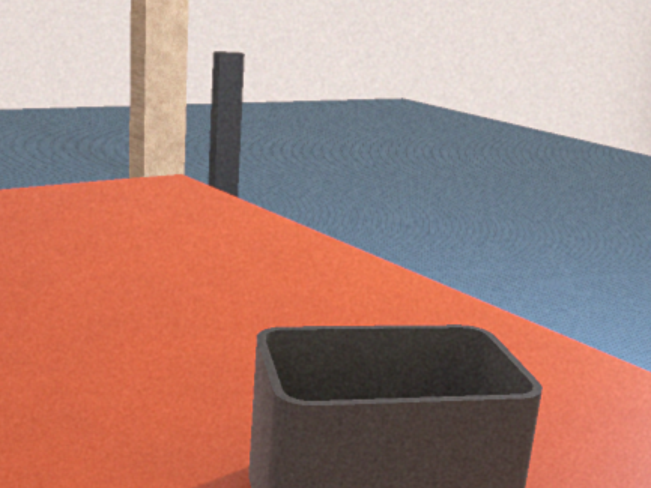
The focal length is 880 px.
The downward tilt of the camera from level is 17 deg.
